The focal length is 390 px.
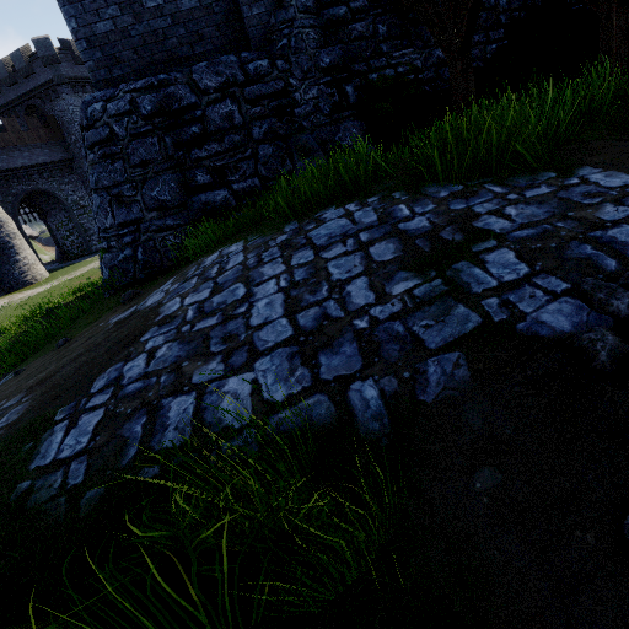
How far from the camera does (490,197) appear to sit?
3192 mm

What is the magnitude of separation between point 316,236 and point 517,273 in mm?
1891

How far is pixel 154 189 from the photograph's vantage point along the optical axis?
765cm

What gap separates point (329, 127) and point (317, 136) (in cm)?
35

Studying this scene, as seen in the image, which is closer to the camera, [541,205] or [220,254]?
[541,205]

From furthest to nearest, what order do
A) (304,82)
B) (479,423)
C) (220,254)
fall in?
(304,82)
(220,254)
(479,423)

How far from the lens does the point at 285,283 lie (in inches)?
123

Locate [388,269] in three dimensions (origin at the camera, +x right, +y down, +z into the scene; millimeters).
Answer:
(528, -316, 2774)

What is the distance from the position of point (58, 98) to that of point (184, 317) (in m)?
42.2

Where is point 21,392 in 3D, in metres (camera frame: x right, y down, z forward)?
(-2.67, 0.71, 3.63)

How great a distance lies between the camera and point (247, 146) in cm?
813

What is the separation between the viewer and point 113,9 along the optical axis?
7679 mm

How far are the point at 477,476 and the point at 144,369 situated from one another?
2.21 meters

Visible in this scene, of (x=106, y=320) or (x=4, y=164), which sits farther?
(x=4, y=164)

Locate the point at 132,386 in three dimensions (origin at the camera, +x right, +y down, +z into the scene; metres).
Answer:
(-1.21, 0.48, 2.63)

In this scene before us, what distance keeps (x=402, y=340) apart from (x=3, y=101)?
4877 centimetres

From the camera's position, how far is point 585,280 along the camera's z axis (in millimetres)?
1981

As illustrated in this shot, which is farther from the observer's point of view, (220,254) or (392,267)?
(220,254)

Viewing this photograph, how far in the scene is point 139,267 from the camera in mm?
7804

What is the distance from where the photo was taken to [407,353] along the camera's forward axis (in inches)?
83.5

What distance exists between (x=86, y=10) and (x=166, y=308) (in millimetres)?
7657

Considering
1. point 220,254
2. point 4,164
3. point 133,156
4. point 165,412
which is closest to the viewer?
point 165,412

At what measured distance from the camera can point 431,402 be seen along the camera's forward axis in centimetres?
187
